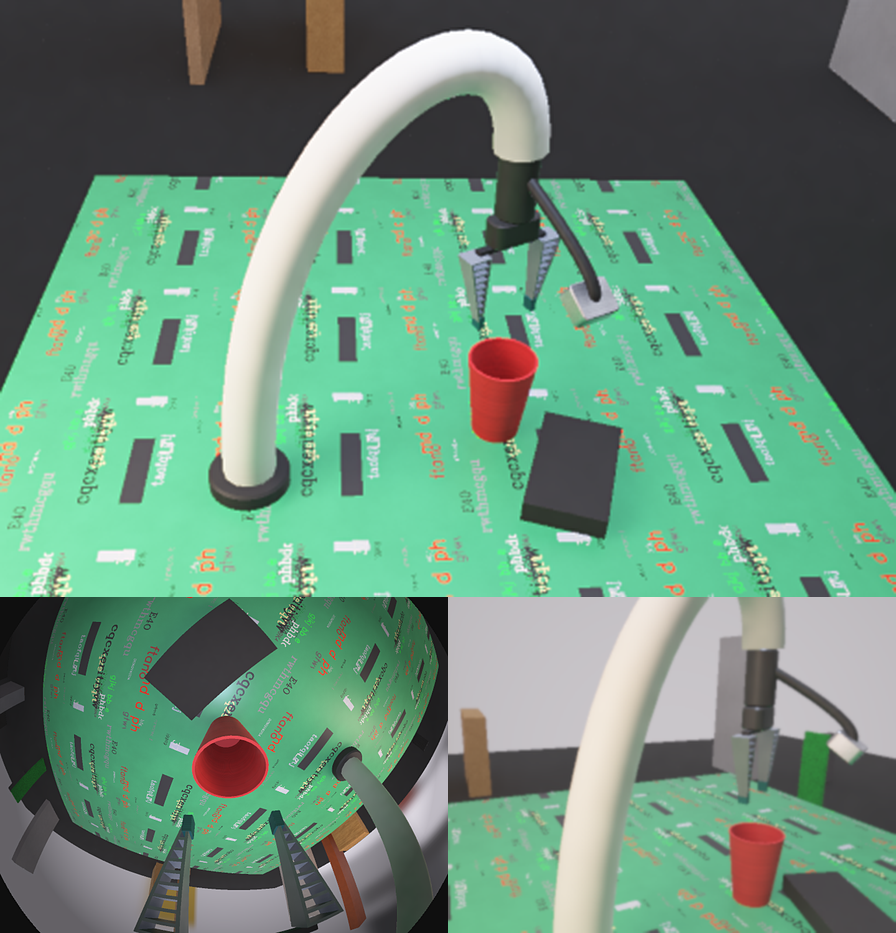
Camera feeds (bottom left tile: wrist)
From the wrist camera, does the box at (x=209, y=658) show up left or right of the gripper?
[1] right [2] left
[2]

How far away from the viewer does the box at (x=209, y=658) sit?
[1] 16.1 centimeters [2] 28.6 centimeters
[1]

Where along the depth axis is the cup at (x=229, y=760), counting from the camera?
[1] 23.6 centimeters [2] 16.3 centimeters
[1]

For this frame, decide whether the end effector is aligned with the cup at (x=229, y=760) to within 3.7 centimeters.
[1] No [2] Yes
[2]

